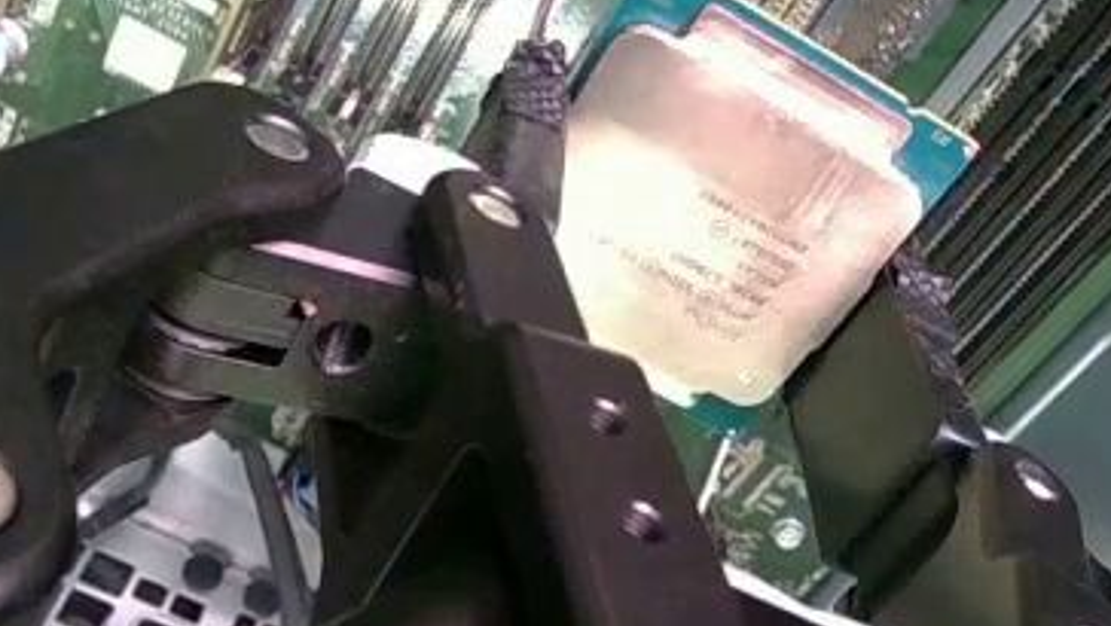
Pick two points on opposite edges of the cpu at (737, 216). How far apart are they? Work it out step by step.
Real size: about 4.2 cm
Edge pixels: (567, 113), (859, 291)
Size in the image = sqrt((859 - 567)^2 + (291 - 113)^2) = 342 px
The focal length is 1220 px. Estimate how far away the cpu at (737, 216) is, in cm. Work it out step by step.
Depth = focal length * real size / size in the image = 1220 * 4.2 / 342 = 15.0 cm
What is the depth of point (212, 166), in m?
0.10
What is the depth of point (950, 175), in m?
0.15
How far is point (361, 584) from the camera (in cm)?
9.6
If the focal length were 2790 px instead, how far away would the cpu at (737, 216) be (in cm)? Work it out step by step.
Depth = focal length * real size / size in the image = 2790 * 4.2 / 342 = 34.3 cm
